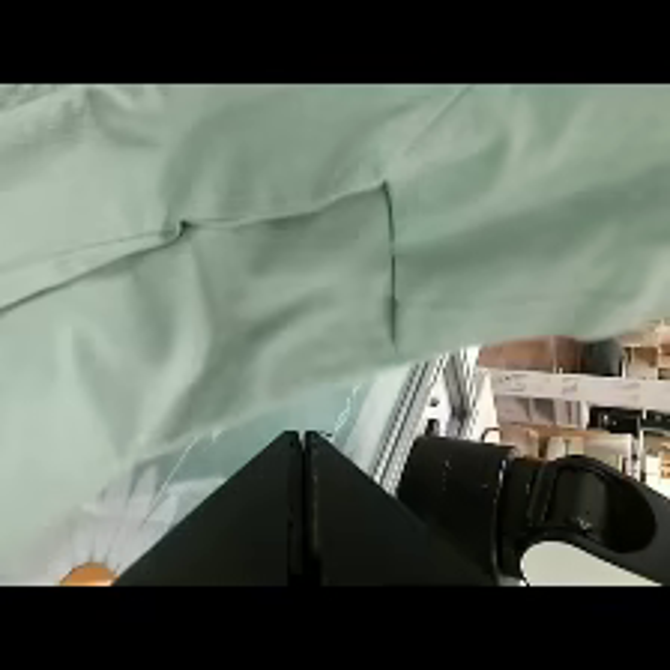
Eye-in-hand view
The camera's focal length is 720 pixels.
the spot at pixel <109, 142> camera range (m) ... 0.27
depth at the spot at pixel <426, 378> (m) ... 0.57
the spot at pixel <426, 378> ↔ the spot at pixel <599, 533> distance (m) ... 0.18
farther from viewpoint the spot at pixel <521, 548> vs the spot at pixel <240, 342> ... spot at pixel <521, 548>
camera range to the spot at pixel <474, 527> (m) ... 0.48
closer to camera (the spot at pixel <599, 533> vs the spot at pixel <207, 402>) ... spot at pixel <207, 402>
